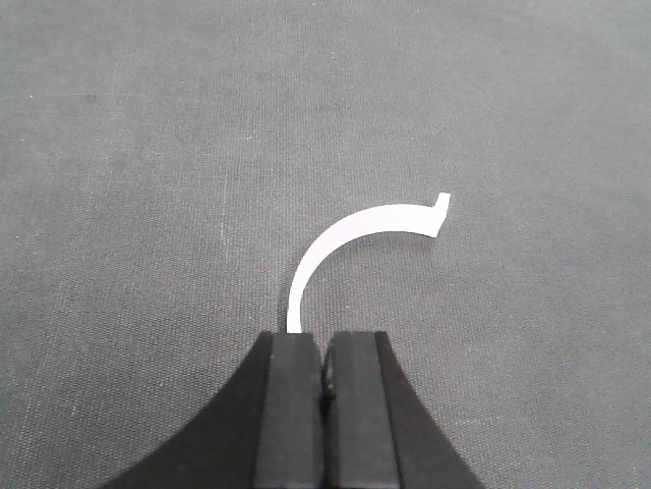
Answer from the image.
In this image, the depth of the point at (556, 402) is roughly 320 mm.
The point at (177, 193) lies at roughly 363 mm from the camera.
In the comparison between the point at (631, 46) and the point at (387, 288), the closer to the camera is the point at (387, 288).
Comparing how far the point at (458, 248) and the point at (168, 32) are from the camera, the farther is the point at (168, 32).
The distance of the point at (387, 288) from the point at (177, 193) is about 164 mm.
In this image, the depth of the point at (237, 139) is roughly 396 mm.
